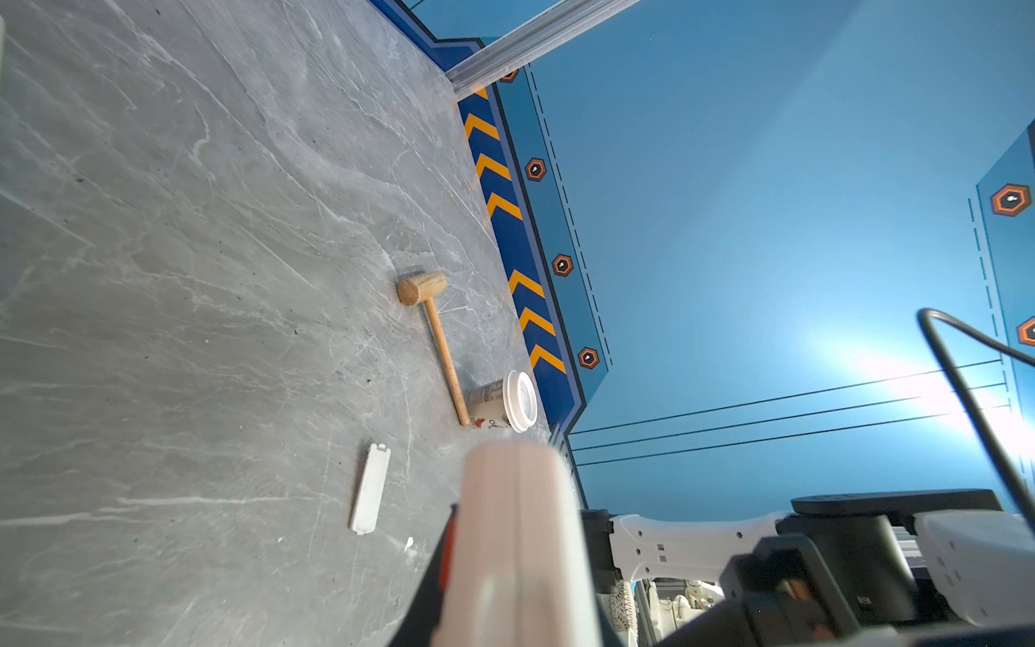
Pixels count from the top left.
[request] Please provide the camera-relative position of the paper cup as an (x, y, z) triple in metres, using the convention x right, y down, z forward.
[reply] -0.004, 0.097, 0.438
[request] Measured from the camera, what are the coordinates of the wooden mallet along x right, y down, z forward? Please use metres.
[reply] -0.092, -0.026, 0.388
